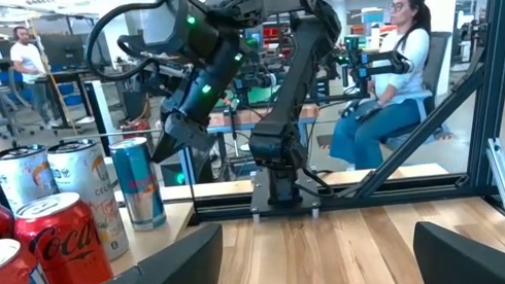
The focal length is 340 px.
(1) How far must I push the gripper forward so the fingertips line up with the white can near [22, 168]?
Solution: 267 mm along the approach axis.
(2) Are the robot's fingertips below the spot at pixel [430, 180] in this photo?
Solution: Yes.
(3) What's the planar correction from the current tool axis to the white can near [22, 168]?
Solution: Move the gripper 323 mm to the left and 61 mm down.
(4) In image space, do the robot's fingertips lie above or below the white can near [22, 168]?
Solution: In the image, the robot's fingertips are below the white can near [22, 168].
